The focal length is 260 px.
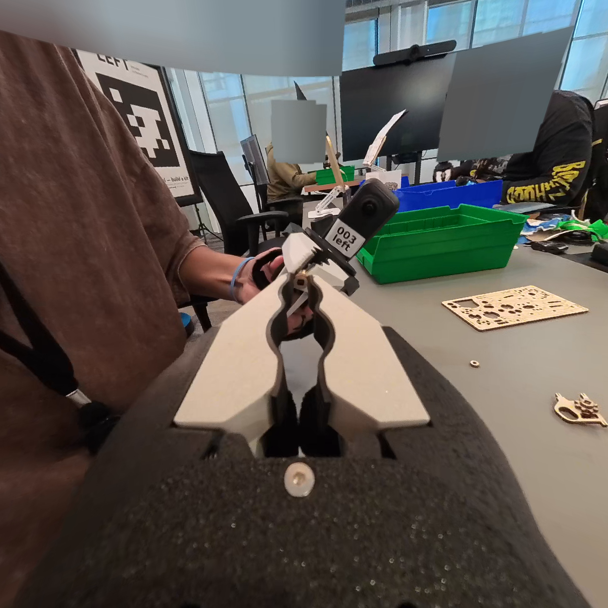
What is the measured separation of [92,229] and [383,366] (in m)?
0.278

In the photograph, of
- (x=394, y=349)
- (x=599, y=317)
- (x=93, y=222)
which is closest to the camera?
(x=394, y=349)

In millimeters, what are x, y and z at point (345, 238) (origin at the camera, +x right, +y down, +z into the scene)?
(46, -74, 287)

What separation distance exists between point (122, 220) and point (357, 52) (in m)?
5.488

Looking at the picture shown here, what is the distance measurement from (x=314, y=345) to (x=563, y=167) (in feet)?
4.082

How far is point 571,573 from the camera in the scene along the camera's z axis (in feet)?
0.495

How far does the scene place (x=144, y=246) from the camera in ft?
0.937

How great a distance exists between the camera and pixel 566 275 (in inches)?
18.23

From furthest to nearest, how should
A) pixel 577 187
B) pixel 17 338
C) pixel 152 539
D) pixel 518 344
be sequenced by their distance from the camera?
pixel 577 187, pixel 518 344, pixel 17 338, pixel 152 539

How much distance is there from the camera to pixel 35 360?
171mm

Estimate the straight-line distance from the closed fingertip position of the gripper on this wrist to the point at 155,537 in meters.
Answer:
0.125

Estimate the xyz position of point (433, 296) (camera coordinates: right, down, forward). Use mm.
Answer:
(233, -13, 460)

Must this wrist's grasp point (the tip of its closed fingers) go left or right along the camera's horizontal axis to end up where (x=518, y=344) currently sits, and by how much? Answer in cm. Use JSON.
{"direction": "right", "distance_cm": 27.4}

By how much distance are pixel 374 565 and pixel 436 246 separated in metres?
0.531

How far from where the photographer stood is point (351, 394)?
0.231ft

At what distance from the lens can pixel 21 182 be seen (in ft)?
0.609

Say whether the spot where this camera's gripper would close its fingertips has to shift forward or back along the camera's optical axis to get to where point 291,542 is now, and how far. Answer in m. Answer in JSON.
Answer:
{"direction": "back", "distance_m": 0.110}

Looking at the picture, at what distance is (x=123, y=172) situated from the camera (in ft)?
1.022

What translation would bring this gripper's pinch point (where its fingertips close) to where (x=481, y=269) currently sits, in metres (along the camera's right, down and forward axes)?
(0.367, -0.056, 0.373)

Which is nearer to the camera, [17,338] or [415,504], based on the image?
[415,504]

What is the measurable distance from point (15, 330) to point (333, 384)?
0.223 metres

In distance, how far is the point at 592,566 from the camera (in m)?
0.152

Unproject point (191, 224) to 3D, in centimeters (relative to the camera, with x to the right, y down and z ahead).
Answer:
(-167.5, -117.5, 379.4)

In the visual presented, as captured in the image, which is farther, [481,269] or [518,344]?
[481,269]

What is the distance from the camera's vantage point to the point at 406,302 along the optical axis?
455 mm

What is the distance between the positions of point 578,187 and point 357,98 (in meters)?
3.132

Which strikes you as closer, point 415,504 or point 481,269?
point 415,504
